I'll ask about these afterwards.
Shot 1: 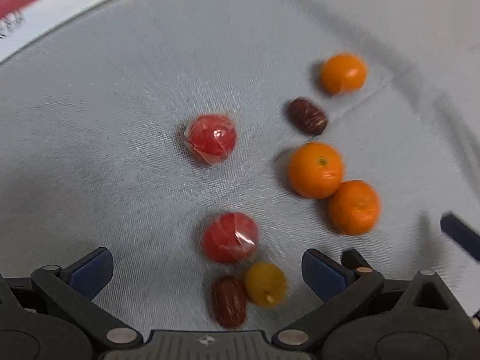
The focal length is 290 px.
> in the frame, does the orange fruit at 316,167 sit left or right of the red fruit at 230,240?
right
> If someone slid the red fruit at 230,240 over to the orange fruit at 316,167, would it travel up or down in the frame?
up
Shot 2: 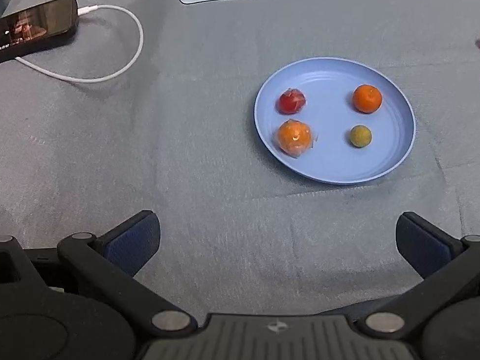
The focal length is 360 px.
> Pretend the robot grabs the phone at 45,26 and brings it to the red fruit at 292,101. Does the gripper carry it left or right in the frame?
right
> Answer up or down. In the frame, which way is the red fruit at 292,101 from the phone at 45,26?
down
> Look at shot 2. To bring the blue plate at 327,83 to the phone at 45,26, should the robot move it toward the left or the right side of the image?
left
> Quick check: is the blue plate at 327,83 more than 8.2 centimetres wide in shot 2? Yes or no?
yes
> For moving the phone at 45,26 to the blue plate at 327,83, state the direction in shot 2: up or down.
down
